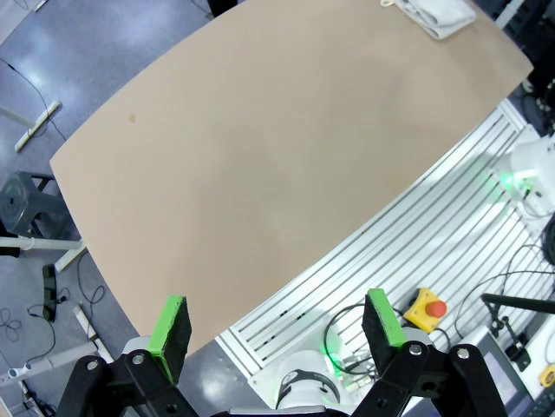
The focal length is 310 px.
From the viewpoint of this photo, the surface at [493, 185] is 69.6 centimeters away.
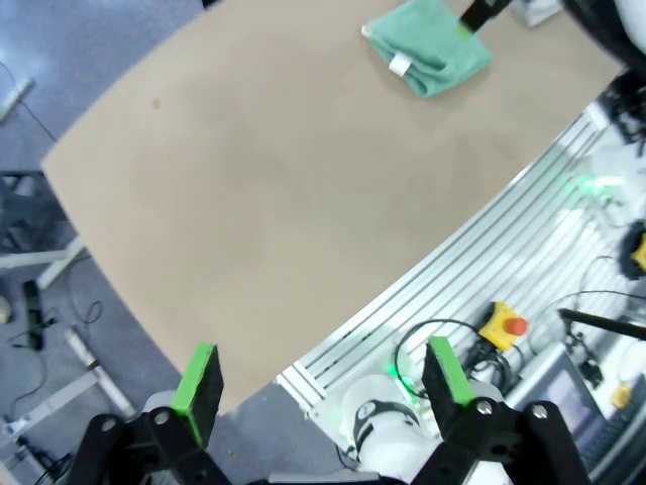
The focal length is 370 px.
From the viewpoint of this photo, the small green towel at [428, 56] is 56.8 centimeters away.
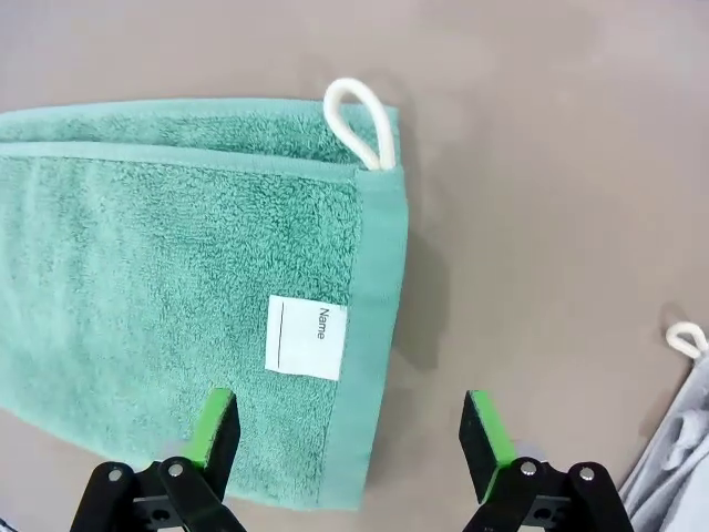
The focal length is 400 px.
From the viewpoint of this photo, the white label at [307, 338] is 15.9 centimeters away.
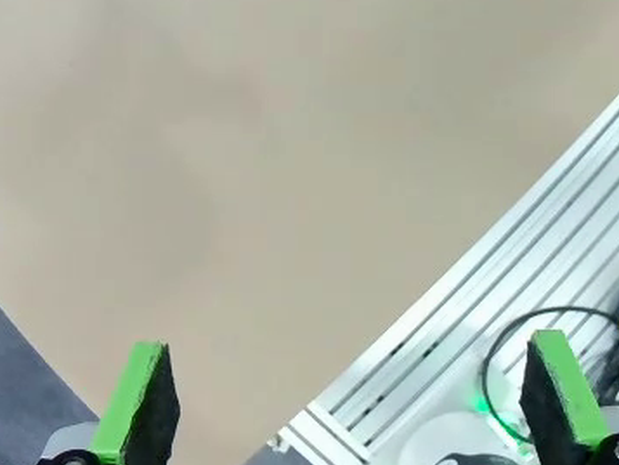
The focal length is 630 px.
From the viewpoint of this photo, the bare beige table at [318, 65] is 58.0 centimeters away.
